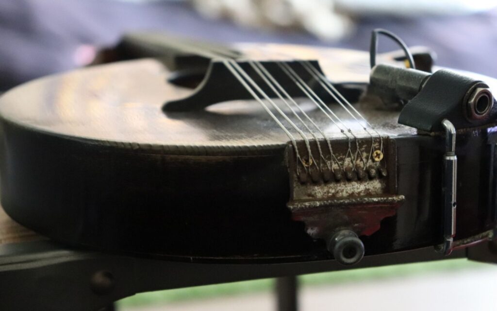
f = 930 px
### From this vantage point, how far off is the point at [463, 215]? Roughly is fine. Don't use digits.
thirty-five centimetres

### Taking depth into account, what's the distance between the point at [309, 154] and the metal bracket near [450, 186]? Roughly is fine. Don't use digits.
five centimetres

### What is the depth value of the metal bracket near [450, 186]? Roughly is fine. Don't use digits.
thirty-four centimetres

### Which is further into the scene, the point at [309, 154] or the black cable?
the black cable

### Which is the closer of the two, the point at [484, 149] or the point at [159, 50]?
the point at [484, 149]

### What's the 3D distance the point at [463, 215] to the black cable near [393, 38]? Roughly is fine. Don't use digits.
nine centimetres

